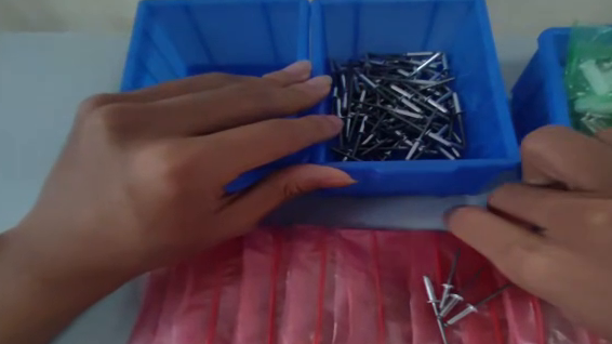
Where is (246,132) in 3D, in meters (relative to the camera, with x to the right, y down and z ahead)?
(-0.020, -0.016, 0.134)

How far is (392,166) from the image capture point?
6.47 inches

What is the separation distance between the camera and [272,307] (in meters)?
0.155

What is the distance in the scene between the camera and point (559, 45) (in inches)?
7.96

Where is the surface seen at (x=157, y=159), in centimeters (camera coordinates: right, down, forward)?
(-4.4, -0.3, 11.3)

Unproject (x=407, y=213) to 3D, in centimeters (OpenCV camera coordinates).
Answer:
(6.0, 3.2, 19.5)

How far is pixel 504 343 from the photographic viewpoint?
0.130 metres

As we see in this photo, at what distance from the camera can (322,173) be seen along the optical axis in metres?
0.160

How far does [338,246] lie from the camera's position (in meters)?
0.178

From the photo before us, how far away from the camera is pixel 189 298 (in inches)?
6.33

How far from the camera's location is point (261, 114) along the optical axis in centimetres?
15.5

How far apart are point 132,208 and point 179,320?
0.279 feet

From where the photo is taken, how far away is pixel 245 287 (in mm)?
162
